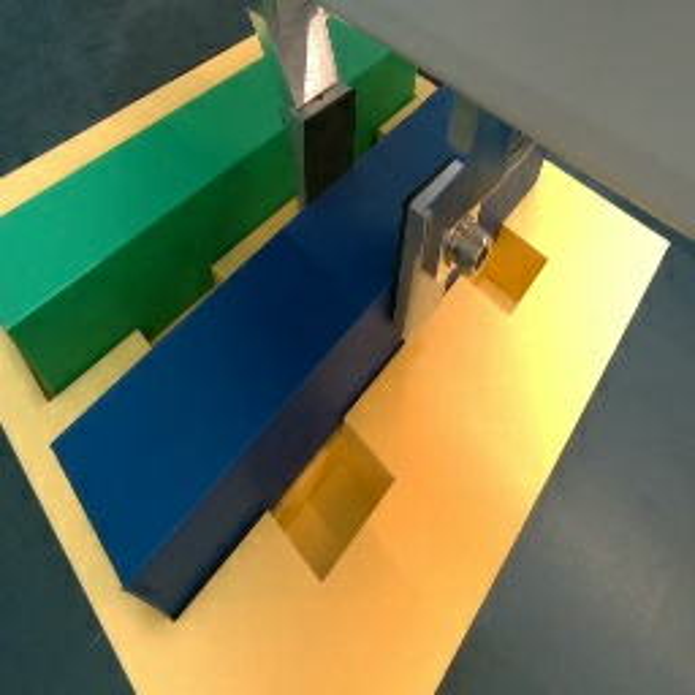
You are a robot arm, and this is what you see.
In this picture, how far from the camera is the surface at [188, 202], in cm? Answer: 14.7cm.
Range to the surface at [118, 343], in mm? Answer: 151mm.
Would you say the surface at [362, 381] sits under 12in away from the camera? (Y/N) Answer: Y.
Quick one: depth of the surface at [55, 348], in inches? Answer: 5.2in.
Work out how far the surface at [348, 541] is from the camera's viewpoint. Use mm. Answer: 147mm.
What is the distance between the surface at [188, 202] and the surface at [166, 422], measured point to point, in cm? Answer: 7.1cm.
